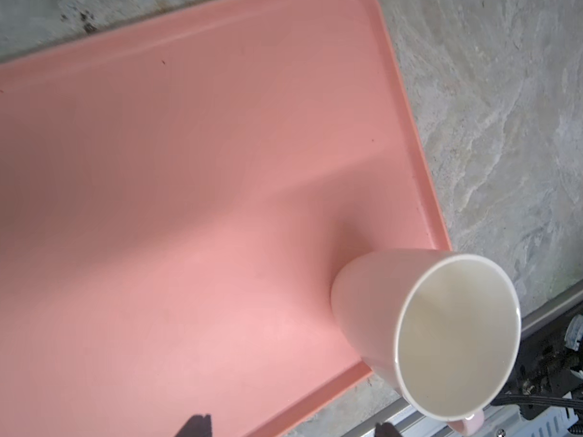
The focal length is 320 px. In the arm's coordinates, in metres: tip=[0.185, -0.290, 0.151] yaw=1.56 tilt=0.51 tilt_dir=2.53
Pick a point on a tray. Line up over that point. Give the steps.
Tray: at (112, 206)
Going straight down, the gripper lands at: (225, 310)
Offset right in the image ~ -0.072 m
Offset up in the image ~ 0.069 m
Image right, in the arm's axes = (cos(yaw), sin(yaw)) = (cos(1.56), sin(1.56)) = (0.011, 1.000)
Image up, in the arm's axes = (-sin(yaw), cos(yaw)) = (-1.000, 0.011)
Move = offset right * image right + offset up * image up = -0.072 * (0.011, 1.000) + 0.069 * (-1.000, 0.011) = (-0.070, -0.071) m
New position = tip + move = (0.185, -0.290) + (-0.070, -0.071) = (0.115, -0.361) m
Length of the move = sqrt((-0.070)**2 + (-0.071)**2) = 0.100 m
Lined up before moving (within 0.02 m)? 0.100 >= 0.02, so no
